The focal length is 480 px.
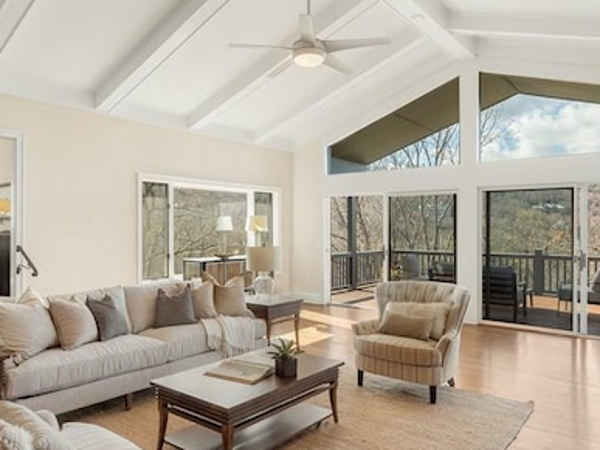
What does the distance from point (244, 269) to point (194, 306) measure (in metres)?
3.37

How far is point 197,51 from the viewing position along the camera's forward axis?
5534mm

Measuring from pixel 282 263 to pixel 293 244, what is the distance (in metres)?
0.42

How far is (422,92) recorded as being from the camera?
25.3 ft

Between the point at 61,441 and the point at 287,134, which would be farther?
the point at 287,134

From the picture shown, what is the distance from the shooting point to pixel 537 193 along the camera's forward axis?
675 cm

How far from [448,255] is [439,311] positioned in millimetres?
3418

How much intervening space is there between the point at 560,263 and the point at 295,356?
4.79 meters

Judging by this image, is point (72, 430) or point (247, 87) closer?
point (72, 430)

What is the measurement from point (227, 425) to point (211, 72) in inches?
183

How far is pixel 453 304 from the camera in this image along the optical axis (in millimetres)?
4281

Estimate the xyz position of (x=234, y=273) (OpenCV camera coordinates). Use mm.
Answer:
(-1072, 787, 7758)

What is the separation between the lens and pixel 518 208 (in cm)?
691

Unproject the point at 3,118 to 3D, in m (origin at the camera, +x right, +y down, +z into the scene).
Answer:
(-3.26, -1.17, 5.09)

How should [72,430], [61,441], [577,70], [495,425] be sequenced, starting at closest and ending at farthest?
[61,441]
[72,430]
[495,425]
[577,70]

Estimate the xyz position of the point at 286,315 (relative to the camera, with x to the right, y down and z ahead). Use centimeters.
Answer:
(-17, 100, 536)

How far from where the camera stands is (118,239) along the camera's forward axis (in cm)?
624

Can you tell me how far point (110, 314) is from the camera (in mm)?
3927

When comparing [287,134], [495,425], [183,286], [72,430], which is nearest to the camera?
[72,430]

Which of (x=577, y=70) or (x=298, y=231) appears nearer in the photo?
(x=577, y=70)

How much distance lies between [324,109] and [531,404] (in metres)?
5.53

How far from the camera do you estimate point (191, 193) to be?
24.2 ft

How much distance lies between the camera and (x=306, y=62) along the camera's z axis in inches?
147
